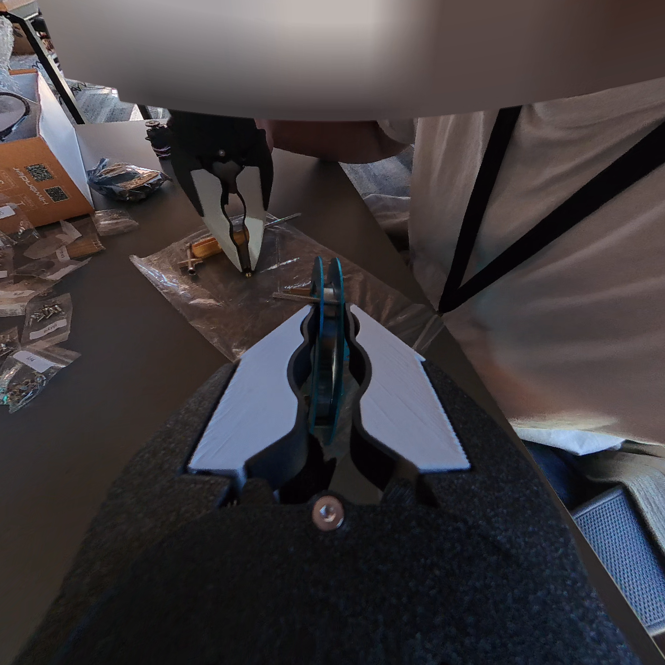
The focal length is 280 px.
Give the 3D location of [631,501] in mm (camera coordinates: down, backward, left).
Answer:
(177, -293, -314)

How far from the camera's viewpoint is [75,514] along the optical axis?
7.04 inches

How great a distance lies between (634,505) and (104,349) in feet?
1.792

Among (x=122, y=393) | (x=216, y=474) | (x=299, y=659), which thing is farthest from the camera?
(x=122, y=393)

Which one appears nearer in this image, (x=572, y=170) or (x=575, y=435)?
(x=572, y=170)

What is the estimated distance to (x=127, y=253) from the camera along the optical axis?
32.6 centimetres

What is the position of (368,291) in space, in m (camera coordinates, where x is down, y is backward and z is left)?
(-0.045, -0.303, -0.039)

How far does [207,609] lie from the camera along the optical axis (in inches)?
1.60

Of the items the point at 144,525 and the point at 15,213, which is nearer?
the point at 144,525

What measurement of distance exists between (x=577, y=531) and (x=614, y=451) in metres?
0.230

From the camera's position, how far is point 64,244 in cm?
32.5

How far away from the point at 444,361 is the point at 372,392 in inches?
7.68

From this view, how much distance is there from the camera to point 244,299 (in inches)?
11.43

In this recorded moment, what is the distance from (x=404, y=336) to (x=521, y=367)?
10.6 cm

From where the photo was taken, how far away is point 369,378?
0.289 feet

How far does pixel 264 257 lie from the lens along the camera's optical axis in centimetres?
33.0

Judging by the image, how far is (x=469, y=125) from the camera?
24.1cm
